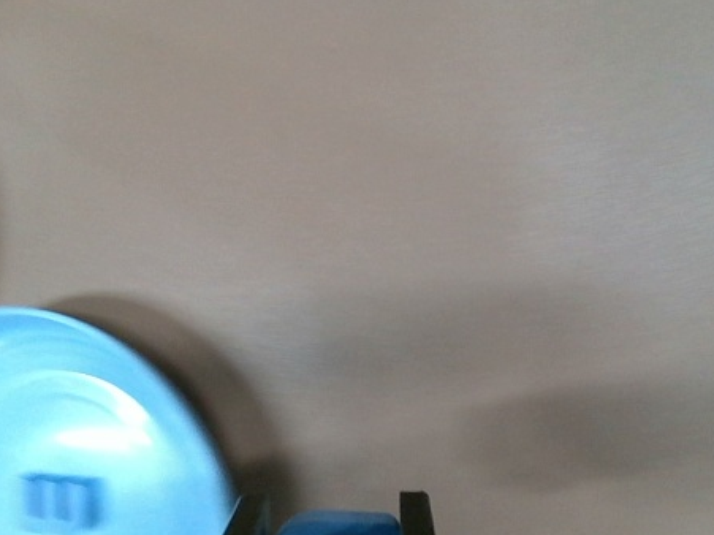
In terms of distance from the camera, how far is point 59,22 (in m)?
0.273

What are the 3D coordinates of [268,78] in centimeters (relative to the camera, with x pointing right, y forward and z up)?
(-3.4, 24.2, 7.3)

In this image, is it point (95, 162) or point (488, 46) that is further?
point (95, 162)

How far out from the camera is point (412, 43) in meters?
0.224

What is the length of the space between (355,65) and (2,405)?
20.9 cm

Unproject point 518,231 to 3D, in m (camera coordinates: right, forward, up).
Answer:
(0.056, 0.212, 0.012)

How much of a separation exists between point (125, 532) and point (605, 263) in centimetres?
21.7

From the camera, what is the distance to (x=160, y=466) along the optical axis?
0.802 feet

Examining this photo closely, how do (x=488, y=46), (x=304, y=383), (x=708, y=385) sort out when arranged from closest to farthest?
1. (x=708, y=385)
2. (x=488, y=46)
3. (x=304, y=383)

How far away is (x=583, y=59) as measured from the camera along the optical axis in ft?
0.676

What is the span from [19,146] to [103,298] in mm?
81

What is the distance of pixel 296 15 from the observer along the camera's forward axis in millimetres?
239

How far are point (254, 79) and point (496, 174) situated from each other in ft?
0.335

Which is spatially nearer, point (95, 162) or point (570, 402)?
point (570, 402)

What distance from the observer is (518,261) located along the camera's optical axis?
0.212 meters

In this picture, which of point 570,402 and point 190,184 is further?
point 190,184

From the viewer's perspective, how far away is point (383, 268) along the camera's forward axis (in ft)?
0.744

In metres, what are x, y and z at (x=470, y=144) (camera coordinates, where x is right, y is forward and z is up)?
(0.040, 0.217, 0.043)

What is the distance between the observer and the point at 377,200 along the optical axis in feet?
0.748

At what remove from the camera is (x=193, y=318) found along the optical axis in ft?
0.824

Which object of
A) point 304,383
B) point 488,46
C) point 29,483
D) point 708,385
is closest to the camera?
point 708,385

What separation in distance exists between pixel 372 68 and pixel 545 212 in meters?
0.082

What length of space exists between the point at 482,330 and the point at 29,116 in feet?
0.718
